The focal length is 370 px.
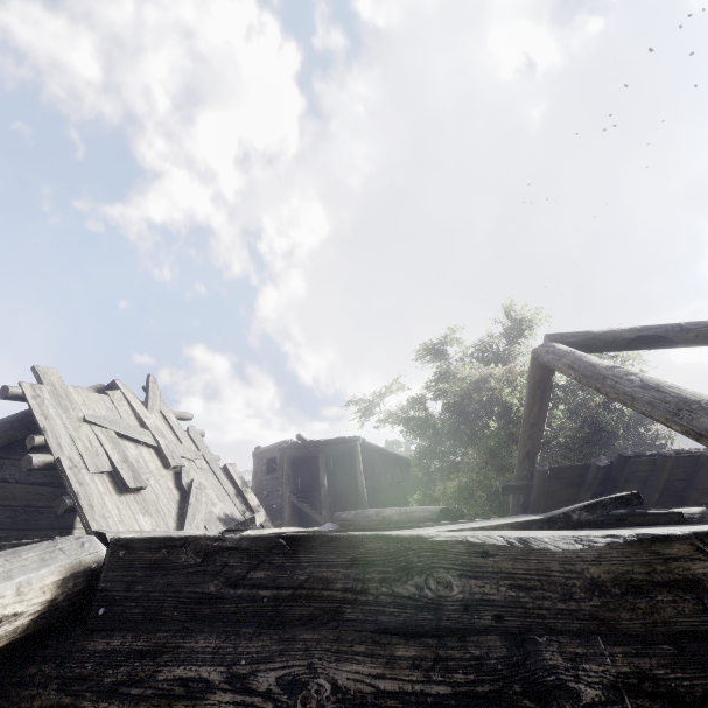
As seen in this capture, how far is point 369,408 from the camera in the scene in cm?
1700

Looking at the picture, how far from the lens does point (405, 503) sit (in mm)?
23137

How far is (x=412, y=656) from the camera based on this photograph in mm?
1589

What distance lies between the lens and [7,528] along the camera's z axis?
5.90 meters

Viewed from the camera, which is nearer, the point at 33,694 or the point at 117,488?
the point at 33,694

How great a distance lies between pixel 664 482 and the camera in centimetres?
836

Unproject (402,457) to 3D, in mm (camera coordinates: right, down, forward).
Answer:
(3184, 6832, 24382)

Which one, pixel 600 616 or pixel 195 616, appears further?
pixel 195 616

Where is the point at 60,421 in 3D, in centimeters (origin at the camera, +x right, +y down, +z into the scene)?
(-474, 110, 594)

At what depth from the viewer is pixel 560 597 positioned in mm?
1653

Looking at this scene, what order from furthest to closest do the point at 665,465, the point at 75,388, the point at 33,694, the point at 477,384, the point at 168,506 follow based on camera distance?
the point at 477,384 → the point at 665,465 → the point at 75,388 → the point at 168,506 → the point at 33,694

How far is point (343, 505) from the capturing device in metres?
23.6

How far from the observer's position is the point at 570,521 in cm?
331

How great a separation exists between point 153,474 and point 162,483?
0.78ft

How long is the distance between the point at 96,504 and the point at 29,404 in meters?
2.04

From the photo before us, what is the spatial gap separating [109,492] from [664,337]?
31.2 ft

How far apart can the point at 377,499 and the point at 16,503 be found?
19972mm

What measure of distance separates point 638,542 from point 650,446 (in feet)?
47.3

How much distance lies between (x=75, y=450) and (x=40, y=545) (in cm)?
471

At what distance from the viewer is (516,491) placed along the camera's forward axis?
879 centimetres

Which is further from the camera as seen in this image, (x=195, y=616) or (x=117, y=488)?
(x=117, y=488)

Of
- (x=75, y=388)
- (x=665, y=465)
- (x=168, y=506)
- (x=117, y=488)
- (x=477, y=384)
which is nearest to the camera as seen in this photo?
(x=117, y=488)

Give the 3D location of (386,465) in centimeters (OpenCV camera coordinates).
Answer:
(213, 739, 2446)
